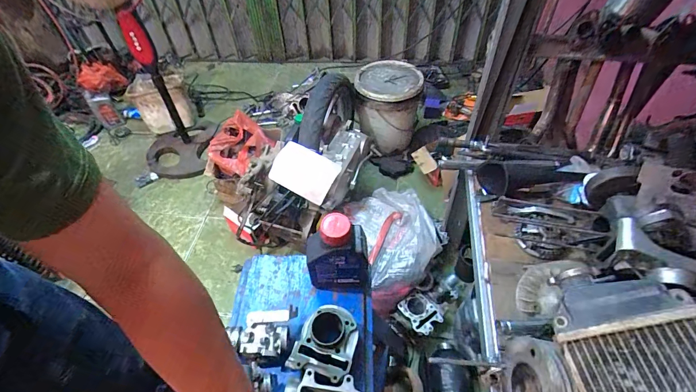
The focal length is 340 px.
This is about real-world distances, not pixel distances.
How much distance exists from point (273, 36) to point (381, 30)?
67.8 centimetres

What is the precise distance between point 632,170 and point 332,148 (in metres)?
0.82

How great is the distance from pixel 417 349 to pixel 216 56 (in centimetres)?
215.1

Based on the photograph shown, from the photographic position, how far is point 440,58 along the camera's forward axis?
80.49 inches

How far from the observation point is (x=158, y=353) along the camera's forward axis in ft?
1.08

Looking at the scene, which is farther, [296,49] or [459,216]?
[296,49]

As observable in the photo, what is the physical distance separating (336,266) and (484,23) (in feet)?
5.49

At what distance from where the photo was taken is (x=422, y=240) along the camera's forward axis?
104.2 cm

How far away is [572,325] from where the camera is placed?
15.31 inches

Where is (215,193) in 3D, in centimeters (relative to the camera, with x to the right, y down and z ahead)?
(-54.7, -1.1, 142.4)

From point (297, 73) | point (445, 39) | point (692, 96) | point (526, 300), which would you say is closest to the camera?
point (526, 300)

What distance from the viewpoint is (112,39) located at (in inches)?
76.97

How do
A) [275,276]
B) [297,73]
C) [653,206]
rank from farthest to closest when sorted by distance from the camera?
[297,73]
[275,276]
[653,206]

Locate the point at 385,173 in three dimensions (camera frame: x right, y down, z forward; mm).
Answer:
(168, -99, 1536)

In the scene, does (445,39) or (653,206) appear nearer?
(653,206)

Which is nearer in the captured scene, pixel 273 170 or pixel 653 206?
pixel 653 206

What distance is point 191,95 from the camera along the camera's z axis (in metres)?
1.92

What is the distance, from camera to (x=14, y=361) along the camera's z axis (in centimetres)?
42.5

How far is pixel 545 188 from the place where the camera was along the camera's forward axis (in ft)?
2.56

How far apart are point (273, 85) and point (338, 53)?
22.56 inches

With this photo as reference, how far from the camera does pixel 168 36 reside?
219.0 centimetres

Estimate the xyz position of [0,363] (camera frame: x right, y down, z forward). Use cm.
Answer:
(-41.6, 20.1, 41.3)

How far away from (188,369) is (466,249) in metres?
1.05
